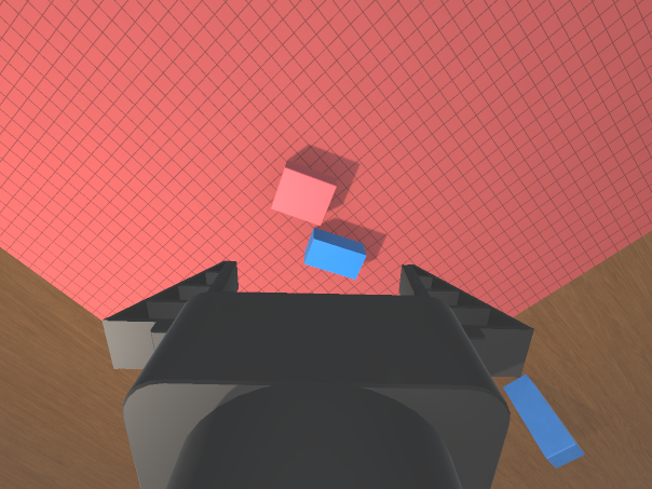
hand-frame displacement to the surface at (140, 131) (m; use signs: + is left and down and forward):
+0.188, -0.033, +0.252
hand-frame displacement to the surface at (469, 77) (m; count left and down and forward as positive):
-0.147, -0.084, +0.257
finger-to-block near (303, 193) gap (m):
0.226
fingertip distance (the block near (335, 254)) (m):
0.247
